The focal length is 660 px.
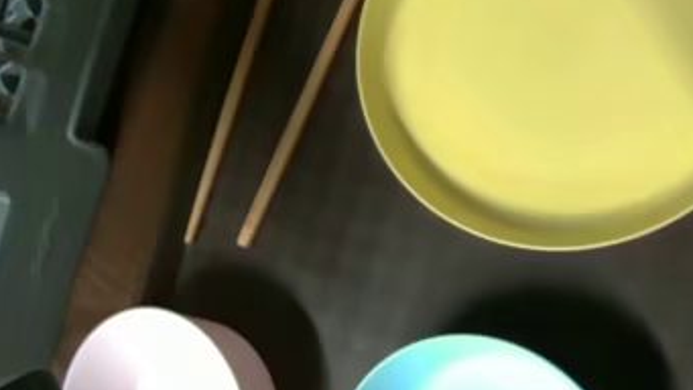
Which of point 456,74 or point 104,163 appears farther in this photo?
point 104,163

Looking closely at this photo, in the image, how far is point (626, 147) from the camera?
10.89 inches

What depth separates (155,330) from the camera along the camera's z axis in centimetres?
34.8

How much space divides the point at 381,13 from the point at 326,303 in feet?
0.486

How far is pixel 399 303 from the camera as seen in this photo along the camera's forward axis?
320 mm

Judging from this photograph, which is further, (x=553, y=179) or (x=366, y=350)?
(x=366, y=350)

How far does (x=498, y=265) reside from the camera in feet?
0.981

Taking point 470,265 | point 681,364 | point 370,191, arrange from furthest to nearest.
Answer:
point 370,191 > point 470,265 > point 681,364

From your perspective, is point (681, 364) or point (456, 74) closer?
point (681, 364)

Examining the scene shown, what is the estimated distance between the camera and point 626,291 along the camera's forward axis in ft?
0.897

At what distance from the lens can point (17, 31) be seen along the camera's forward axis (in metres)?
0.347

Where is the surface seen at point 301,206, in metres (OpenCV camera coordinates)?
(-0.023, 0.006, 0.350)

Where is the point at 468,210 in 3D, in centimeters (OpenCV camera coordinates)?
(5.6, 0.7, 30.0)

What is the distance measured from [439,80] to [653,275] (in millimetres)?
131

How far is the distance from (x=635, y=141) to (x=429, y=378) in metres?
0.134

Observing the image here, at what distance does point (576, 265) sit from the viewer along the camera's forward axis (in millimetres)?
284

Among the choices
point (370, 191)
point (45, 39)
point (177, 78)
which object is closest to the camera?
point (370, 191)

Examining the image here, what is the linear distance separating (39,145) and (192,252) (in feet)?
0.337

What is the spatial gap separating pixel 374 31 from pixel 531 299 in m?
0.148

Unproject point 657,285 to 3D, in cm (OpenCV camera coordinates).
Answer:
(13.0, 3.8, 26.8)

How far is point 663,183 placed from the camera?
0.265 meters

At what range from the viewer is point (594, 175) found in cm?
28.2

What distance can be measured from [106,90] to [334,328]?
201mm
